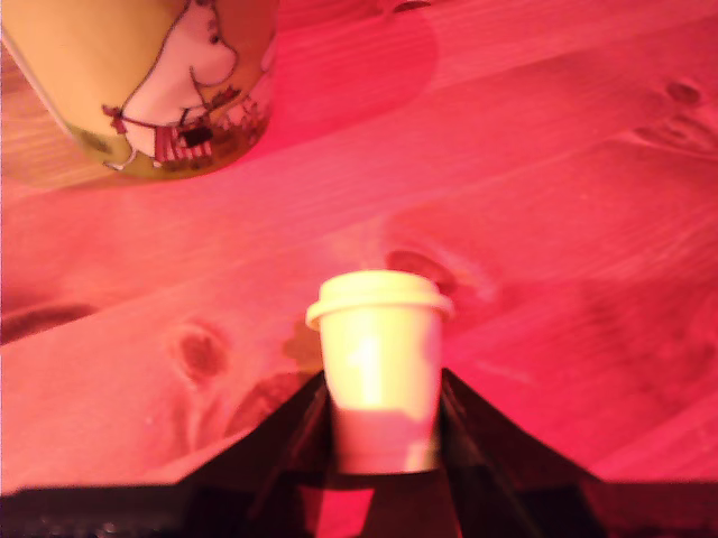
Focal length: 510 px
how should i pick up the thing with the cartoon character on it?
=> keep it level and grip it gently but firmly, in case it's breakable or has something in it.
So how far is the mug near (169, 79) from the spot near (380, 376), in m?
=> Approximately 0.090 meters
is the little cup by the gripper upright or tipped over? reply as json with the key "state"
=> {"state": "upright"}
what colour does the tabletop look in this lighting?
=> it looks pinkish red.
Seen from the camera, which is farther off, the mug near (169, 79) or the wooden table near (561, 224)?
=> The wooden table
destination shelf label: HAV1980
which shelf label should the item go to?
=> shelf HAV1980
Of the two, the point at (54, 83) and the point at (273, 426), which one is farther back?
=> The point at (54, 83)
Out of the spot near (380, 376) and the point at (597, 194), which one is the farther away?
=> The point at (597, 194)
